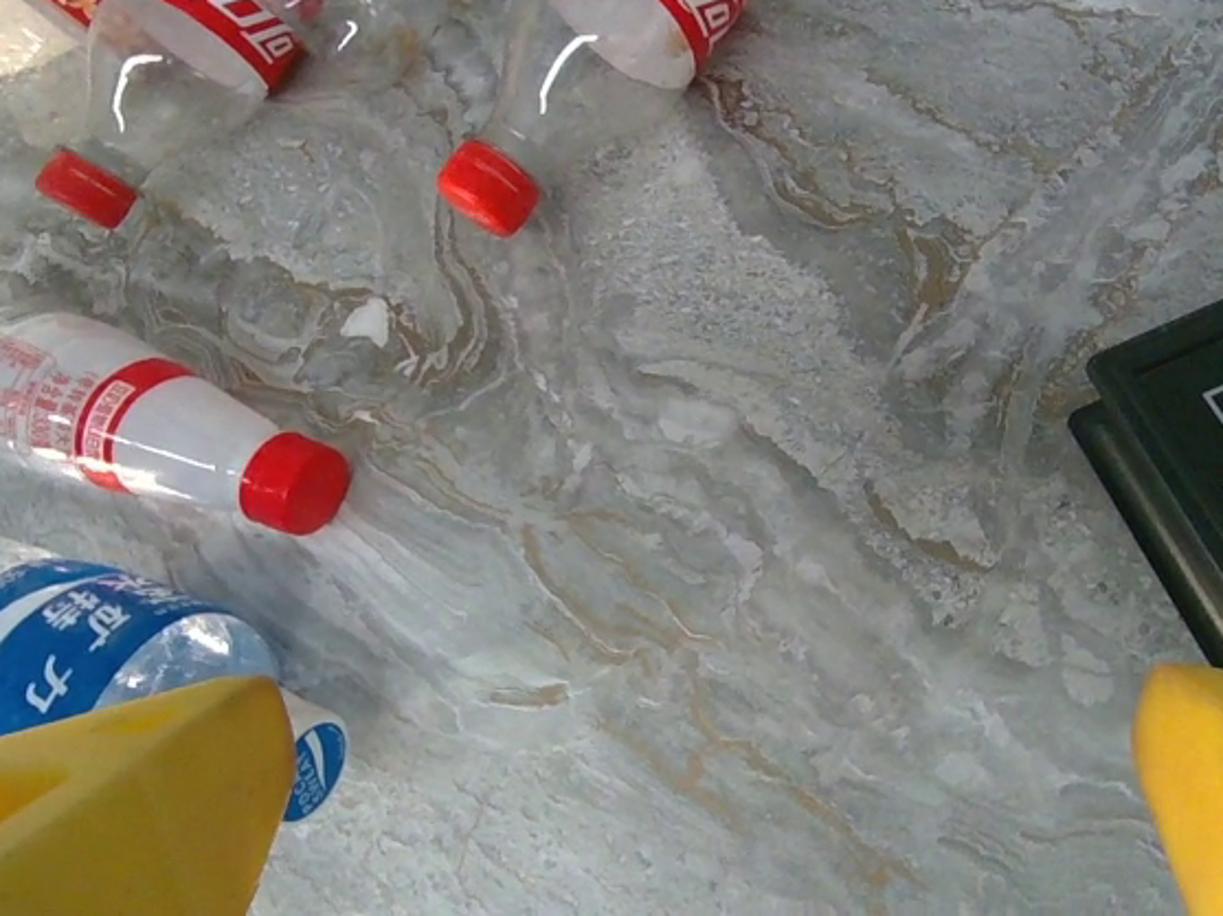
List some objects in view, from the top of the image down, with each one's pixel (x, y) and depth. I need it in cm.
- white bottle with red cap: [84, 398], 26.8 cm
- blue label water bottle: [77, 638], 22.4 cm

